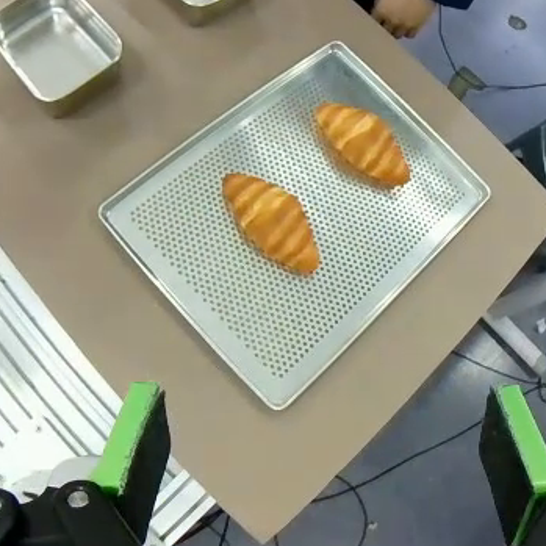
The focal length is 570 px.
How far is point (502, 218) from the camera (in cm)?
74.5
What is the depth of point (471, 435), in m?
1.556
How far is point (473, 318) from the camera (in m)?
0.686
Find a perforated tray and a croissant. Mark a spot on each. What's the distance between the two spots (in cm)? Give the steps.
Perforated tray: at (277, 324), depth ≈ 62.6 cm
Croissant: at (271, 218), depth ≈ 61.8 cm
Difference across the image ≈ 11.9 cm
Depth difference = 62.6 − 61.8 = 0.8 cm
Distance = √(difference across the image² + depth difference²) = √(11.9² + 0.8²) = 11.9 cm
